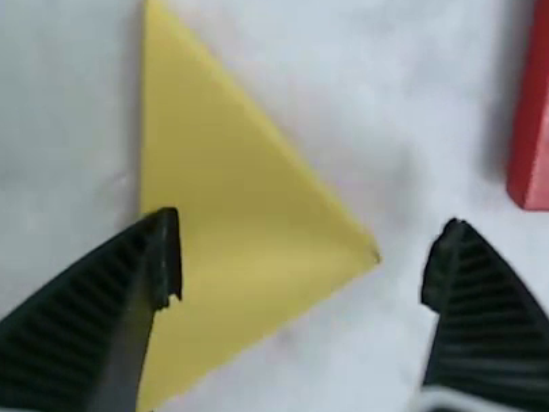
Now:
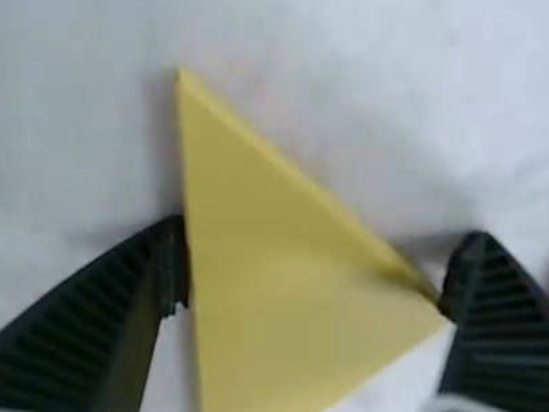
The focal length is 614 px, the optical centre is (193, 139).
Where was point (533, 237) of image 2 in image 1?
[469, 60]
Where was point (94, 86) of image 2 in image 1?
[14, 31]
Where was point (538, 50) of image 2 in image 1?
out of view
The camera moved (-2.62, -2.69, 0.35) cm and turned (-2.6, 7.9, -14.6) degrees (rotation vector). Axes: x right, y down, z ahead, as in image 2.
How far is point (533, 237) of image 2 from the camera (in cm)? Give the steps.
Same point in image 1: (469, 60)
Lens distortion: small
With the camera's turn undone = (469, 60) rotated by (2.6, -7.9, 14.6) degrees = (388, 95)
Disparity in x = 388 − 533 = -145 px
Pixels from centre = 388 − 193 = 195 px
Depth = (focal length × move right − pixels from centre × move ahead) / disparity = (614 × (-2.62) − 195 × 0.35) / (-145) = (-1608.68 − 68.25) / (-145) = -1676.93 / (-145) = 11.6 cm
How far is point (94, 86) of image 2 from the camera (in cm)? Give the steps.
Same point in image 1: (14, 31)
Lens distortion: small
With the camera's turn undone = (14, 31) rotated by (2.6, -7.9, 14.6) degrees = (-44, -59)
Disparity in y = -59 − 86 = -145 px
Pixels from centre = -59 − 139 = -198 px
Depth = (focal length × move down − pixels from centre × move ahead) / disparity = (614 × (-2.69) − (-198) × 0.35) / (-145) = (-1651.66 − (-69.3)) / (-145) = -1582.36 / (-145) = 10.9 cm
